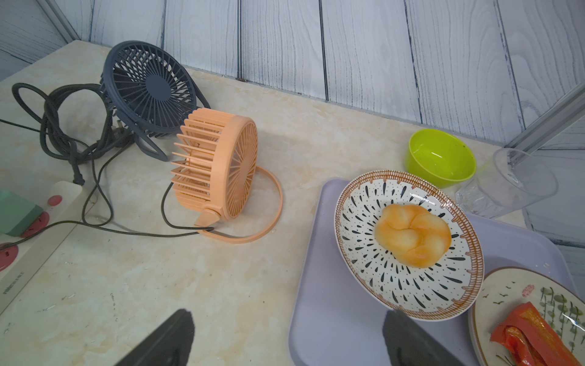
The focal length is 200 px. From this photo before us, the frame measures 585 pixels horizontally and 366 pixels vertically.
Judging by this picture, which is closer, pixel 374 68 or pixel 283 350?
pixel 283 350

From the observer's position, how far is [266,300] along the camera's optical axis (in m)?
0.27

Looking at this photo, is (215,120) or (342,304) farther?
(342,304)

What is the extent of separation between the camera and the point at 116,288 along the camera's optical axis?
26.3 centimetres

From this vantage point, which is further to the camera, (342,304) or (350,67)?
(350,67)

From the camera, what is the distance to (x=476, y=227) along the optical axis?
0.33m

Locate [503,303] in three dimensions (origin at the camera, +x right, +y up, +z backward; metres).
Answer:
(0.278, -0.129, -0.264)

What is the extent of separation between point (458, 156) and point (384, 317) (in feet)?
0.99

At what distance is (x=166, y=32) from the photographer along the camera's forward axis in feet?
1.57

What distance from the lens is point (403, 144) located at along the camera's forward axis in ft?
1.40

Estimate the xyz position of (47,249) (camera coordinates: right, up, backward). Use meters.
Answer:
(-0.324, -0.067, -0.273)

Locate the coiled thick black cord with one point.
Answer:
[47, 136]

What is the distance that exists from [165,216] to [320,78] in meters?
0.41

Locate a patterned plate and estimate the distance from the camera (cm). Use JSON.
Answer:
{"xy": [395, 285], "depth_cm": 27.1}

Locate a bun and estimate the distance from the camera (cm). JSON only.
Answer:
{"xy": [411, 235], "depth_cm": 27.4}

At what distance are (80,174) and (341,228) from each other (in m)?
0.41

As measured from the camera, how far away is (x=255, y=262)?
11.38 inches

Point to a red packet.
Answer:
(532, 335)

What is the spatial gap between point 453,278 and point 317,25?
1.485 feet

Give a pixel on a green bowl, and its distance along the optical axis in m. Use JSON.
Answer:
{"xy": [440, 159], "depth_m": 0.392}

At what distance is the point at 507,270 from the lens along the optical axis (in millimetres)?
272

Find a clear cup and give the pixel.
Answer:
[512,180]

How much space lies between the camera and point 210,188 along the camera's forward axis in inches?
8.69
